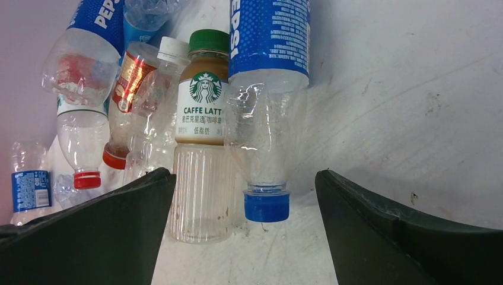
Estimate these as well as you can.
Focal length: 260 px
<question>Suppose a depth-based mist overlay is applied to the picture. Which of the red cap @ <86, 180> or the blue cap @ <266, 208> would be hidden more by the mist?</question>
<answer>The red cap.</answer>
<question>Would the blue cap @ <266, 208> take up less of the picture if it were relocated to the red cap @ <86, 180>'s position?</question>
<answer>Yes.</answer>
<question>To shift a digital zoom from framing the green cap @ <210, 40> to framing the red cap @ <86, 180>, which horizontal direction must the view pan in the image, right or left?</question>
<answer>Left.</answer>
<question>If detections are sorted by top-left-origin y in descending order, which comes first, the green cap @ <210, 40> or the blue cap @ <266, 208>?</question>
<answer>The blue cap.</answer>
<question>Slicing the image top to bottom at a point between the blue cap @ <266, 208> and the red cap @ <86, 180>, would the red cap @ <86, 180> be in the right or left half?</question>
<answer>Left.</answer>
